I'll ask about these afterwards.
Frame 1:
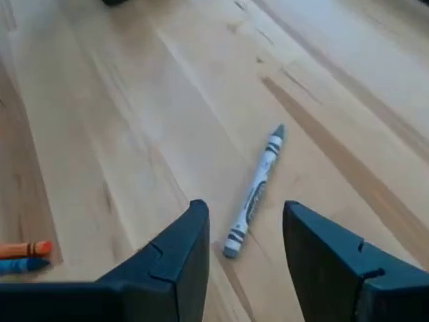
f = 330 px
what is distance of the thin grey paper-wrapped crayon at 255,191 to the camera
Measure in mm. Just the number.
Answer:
199
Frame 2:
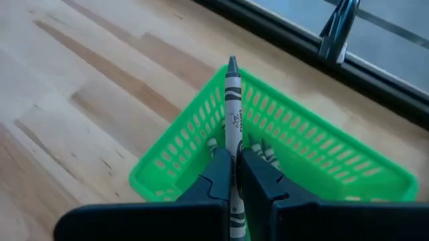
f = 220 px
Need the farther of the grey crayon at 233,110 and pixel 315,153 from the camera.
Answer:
pixel 315,153
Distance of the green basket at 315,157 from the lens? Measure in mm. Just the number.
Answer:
185
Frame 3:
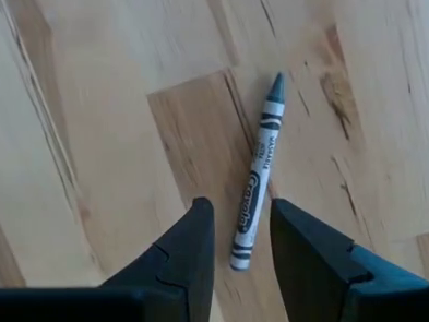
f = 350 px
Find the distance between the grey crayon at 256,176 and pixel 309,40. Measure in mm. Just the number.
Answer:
64
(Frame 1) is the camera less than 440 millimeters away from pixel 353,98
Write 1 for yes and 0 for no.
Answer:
1
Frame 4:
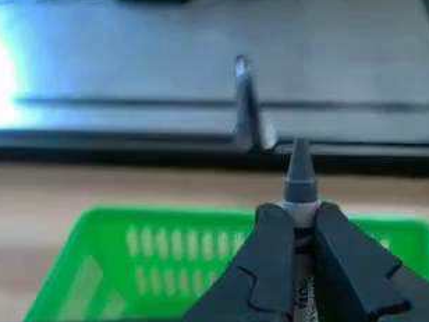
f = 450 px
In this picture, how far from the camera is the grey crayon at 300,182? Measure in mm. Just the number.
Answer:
99
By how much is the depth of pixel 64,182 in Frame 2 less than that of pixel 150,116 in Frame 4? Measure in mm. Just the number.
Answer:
1772
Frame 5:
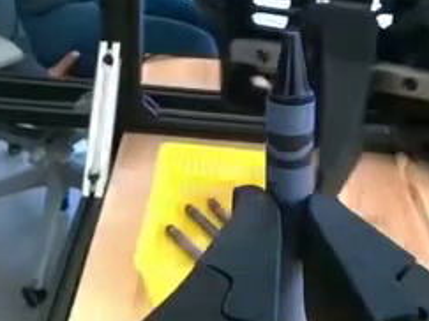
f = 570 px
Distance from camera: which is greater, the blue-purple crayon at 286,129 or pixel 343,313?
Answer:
blue-purple crayon at 286,129
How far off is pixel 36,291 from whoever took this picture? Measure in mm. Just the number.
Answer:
1474
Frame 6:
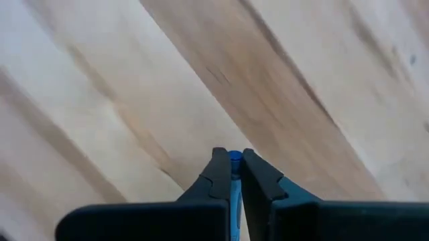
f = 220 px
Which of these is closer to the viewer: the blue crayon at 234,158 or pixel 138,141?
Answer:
blue crayon at 234,158
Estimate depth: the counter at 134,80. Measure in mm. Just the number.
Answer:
123
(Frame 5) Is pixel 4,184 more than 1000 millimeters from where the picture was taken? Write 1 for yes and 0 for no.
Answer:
1
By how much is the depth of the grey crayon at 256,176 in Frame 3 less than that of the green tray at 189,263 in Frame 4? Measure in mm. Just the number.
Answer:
55
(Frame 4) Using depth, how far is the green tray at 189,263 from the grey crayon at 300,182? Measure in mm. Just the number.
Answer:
125
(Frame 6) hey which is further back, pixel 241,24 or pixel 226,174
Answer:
pixel 241,24
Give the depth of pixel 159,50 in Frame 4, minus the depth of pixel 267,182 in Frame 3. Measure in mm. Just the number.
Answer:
2257
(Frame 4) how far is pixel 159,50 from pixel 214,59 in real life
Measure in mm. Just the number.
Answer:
315
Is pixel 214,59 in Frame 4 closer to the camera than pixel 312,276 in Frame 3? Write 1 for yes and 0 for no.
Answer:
0
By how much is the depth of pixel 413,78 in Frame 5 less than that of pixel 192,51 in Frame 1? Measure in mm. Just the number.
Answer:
68
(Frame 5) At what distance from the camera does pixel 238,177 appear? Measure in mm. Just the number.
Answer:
535
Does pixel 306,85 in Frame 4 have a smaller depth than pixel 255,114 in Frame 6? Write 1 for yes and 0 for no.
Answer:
0
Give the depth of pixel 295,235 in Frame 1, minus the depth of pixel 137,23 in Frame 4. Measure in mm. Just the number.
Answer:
-2610
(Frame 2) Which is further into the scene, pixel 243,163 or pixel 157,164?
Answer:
pixel 157,164
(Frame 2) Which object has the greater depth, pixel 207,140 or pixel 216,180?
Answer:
pixel 207,140
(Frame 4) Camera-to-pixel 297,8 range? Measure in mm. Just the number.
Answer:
2657
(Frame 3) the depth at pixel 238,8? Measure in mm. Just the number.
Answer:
150
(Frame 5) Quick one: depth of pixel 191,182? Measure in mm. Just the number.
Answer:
541
